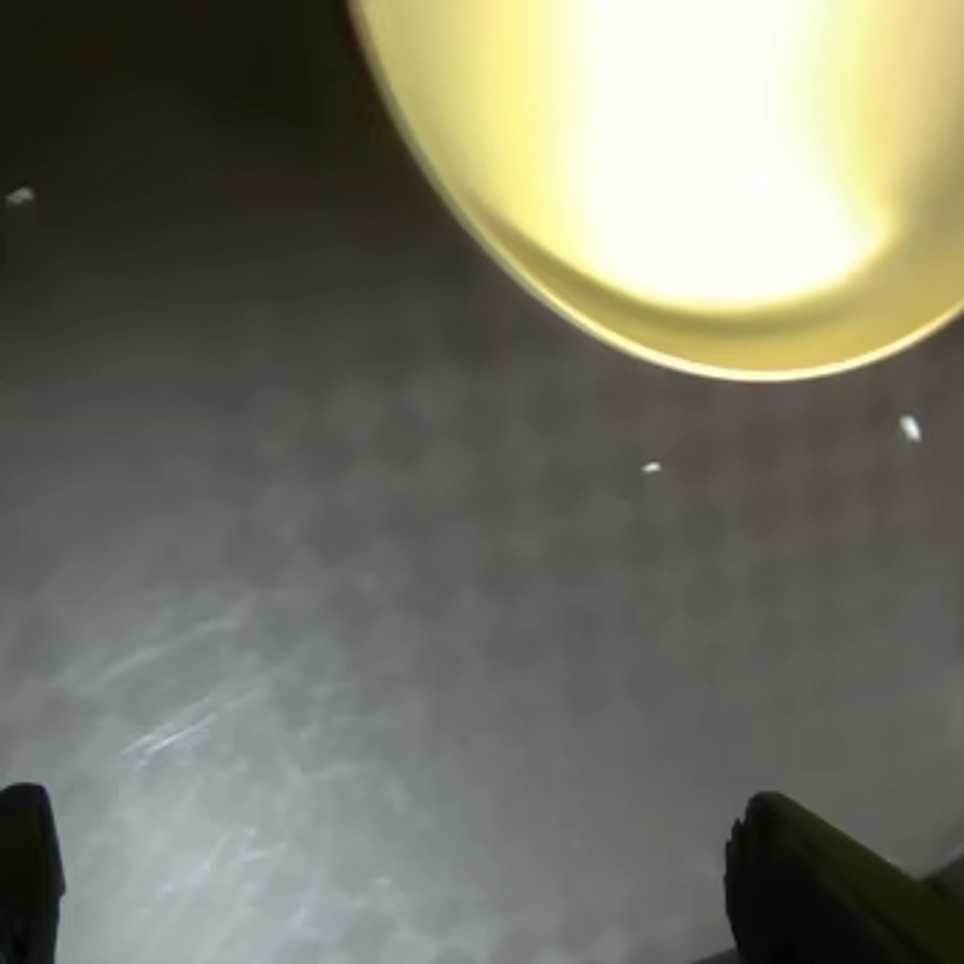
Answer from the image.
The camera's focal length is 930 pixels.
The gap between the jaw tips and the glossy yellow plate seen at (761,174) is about 17.6 cm.
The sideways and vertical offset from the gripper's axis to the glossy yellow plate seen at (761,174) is 8.2 cm to the right and 5.0 cm up.
